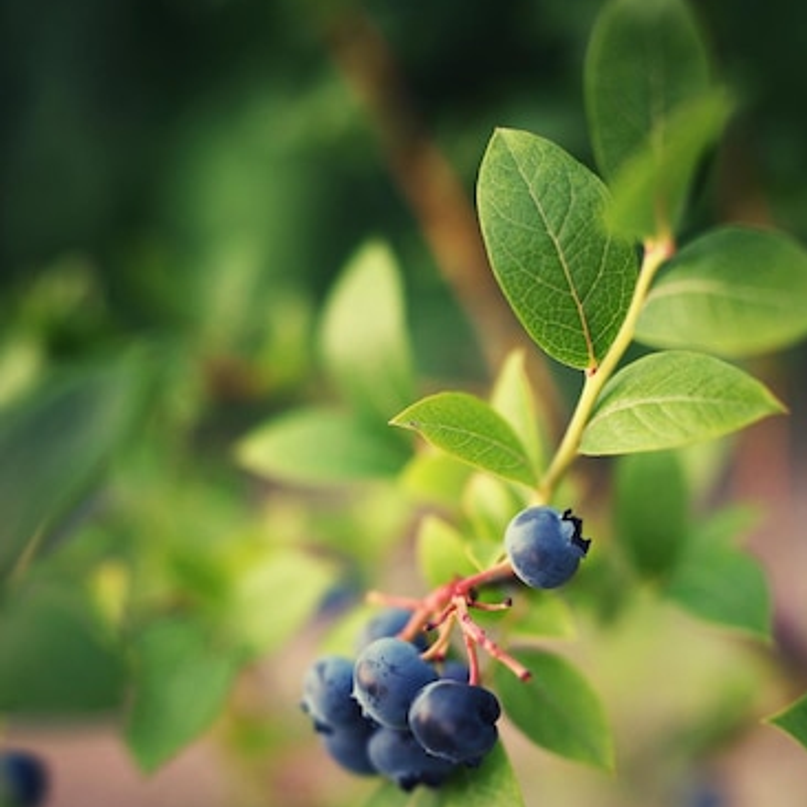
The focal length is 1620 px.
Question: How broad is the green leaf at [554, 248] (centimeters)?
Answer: about 1.8 cm

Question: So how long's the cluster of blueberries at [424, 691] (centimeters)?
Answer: about 5.2 cm

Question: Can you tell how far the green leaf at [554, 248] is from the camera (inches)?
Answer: about 9.7 in

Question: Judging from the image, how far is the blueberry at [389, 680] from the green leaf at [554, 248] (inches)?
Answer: about 2.8 in

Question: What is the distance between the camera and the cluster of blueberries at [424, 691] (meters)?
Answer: about 0.242 m

